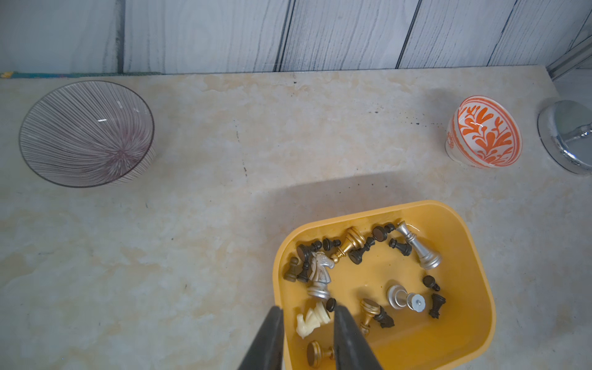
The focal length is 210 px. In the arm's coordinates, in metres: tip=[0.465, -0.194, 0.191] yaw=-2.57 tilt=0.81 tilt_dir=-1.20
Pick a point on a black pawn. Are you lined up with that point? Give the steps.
Black pawn: pixel (356, 253)
Going straight down, the gripper lands at: (278, 287)
Error right in the picture ≈ 0.104 m
Error up in the picture ≈ 0.033 m
Picture right, in the arm's axes = (cos(yaw), sin(yaw)) = (cos(-2.57), sin(-2.57)) = (-0.841, -0.541)
Picture up, in the arm's axes = (-sin(yaw), cos(yaw)) = (0.541, -0.841)
Move = error right × picture right + error up × picture up = 0.104 × (-0.841, -0.541) + 0.033 × (0.541, -0.841) = (-0.070, -0.084) m
New position = tip + move = (0.465, -0.194) + (-0.070, -0.084) = (0.395, -0.278) m
Length of the move = √((-0.070)² + (-0.084)²) = 0.109 m
Lined up (within 0.02 m)? 0.109 ≥ 0.02, so no
